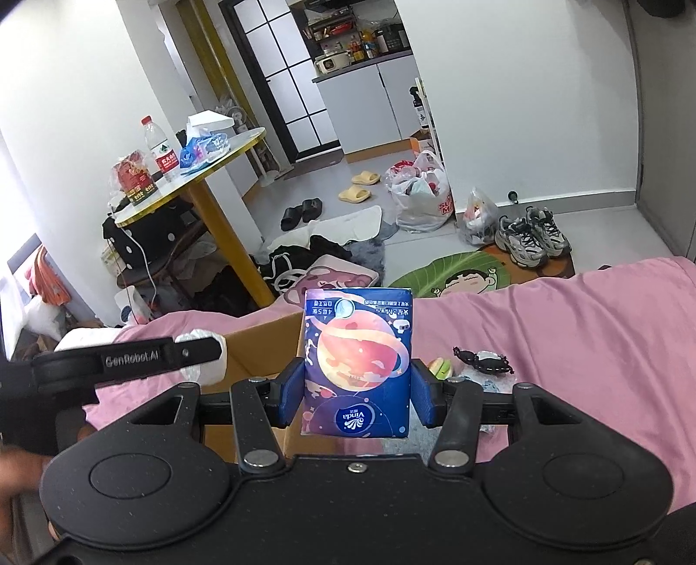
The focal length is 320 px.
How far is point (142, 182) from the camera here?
0.769 m

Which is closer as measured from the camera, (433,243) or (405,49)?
(433,243)

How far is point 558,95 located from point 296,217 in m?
1.563

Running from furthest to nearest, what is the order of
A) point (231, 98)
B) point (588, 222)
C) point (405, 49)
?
point (231, 98) > point (405, 49) > point (588, 222)

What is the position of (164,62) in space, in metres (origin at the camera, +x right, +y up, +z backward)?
(-1.010, 1.179, -1.159)

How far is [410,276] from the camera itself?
1.244 m

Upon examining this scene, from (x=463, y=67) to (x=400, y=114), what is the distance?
4.234ft

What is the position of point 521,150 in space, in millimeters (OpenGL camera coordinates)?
(661, 554, -1107)

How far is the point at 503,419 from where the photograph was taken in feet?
0.282

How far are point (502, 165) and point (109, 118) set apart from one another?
180.8cm

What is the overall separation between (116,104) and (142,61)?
0.813 feet

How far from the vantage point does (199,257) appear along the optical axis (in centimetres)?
157.6

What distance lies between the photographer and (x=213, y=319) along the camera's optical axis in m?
0.616

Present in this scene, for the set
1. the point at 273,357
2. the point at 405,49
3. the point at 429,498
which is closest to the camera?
the point at 429,498

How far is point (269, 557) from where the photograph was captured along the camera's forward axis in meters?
0.033

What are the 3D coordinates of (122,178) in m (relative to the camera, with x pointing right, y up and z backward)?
(-0.689, 0.319, -0.728)

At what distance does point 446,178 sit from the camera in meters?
1.295

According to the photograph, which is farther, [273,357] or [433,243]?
[433,243]

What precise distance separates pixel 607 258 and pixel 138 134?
2.085m

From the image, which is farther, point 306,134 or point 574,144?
point 306,134

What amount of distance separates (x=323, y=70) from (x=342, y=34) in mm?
463

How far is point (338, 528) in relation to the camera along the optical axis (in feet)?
0.131

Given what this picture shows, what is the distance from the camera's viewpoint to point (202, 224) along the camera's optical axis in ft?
4.628
